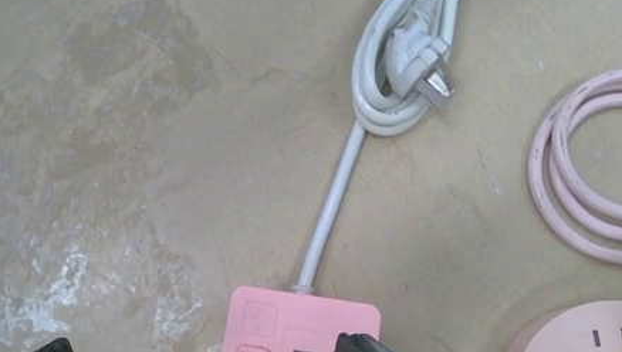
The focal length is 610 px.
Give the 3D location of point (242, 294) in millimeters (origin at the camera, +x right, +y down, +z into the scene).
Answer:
(-27, 46, 235)

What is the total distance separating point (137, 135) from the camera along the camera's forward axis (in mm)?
350

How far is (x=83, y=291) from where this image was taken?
12.70 inches

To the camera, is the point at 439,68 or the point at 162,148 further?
the point at 162,148

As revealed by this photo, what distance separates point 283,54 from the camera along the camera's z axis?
1.194 ft

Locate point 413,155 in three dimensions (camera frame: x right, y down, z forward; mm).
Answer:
(55, -10, 346)

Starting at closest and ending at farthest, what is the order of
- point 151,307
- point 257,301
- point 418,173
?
1. point 257,301
2. point 151,307
3. point 418,173

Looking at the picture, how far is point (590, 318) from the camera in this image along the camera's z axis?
0.29 m

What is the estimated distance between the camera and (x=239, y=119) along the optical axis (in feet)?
1.16

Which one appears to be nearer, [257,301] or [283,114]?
[257,301]

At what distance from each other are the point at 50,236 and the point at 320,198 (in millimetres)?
154

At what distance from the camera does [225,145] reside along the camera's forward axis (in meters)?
0.35

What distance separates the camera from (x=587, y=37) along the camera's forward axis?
0.37 metres

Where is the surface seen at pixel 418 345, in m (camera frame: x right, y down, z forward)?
(0.055, 0.088, 0.315)

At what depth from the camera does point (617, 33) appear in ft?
1.20

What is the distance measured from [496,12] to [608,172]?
4.29 inches

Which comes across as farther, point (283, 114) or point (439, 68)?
point (283, 114)

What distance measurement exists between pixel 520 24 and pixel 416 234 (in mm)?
136

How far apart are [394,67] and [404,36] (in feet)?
0.06

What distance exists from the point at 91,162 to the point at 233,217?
0.09 meters

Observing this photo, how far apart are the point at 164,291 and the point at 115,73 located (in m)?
0.14

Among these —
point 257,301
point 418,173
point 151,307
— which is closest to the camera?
point 257,301

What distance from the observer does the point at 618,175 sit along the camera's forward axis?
1.123ft
